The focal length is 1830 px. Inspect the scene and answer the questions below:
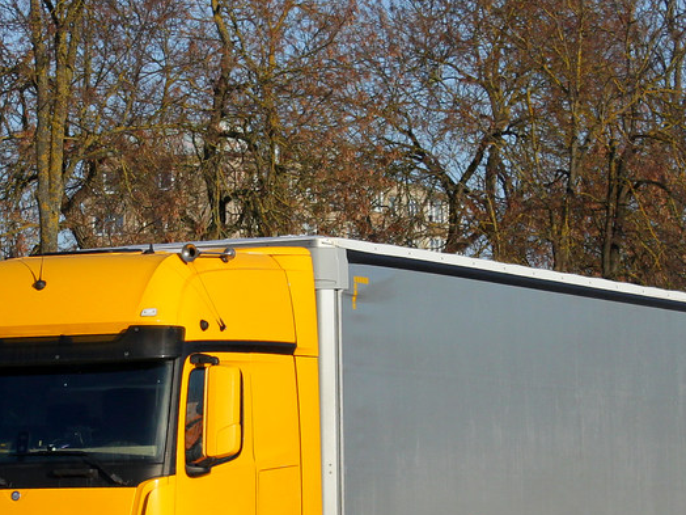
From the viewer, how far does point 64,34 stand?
74.5 feet

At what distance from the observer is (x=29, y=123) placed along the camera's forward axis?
2413 cm

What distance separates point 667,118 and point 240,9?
23.8ft

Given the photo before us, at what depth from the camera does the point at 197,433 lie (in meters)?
12.9

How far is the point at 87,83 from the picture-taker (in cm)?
2468

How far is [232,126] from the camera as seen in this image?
2698 cm

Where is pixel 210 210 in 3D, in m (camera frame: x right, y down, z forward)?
(-1.91, -0.67, 26.28)

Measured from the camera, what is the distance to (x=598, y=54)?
29.4 metres

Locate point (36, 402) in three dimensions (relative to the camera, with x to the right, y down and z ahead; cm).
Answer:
(-220, 104, 1304)

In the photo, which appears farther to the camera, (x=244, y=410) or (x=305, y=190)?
(x=305, y=190)

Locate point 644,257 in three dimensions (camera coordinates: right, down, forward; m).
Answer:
(4.99, 0.00, 30.47)

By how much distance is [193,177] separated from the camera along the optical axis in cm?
2628

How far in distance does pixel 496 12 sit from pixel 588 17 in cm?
147

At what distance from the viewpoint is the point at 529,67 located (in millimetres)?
29309

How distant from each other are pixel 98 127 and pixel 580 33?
8101mm

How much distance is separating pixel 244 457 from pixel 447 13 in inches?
700

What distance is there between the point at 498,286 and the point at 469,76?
1436 centimetres

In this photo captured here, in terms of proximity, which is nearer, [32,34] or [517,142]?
[32,34]

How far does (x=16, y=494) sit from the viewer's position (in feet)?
42.0

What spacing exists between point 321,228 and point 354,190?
2.82 feet

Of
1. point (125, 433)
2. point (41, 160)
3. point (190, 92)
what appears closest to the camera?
point (125, 433)

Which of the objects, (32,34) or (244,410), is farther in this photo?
(32,34)

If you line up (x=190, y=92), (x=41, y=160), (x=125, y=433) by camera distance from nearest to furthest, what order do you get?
(x=125, y=433) → (x=41, y=160) → (x=190, y=92)
